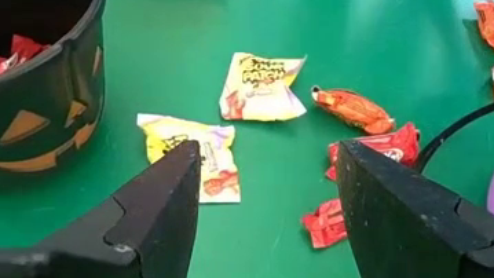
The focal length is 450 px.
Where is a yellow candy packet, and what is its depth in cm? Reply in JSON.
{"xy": [259, 99], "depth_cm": 38.6}
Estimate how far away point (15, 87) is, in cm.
23.3
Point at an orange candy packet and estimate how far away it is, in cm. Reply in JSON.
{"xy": [357, 112], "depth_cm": 37.7}
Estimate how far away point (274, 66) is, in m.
0.41
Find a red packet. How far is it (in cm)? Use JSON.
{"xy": [324, 223], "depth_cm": 31.5}
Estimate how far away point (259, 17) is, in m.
0.49
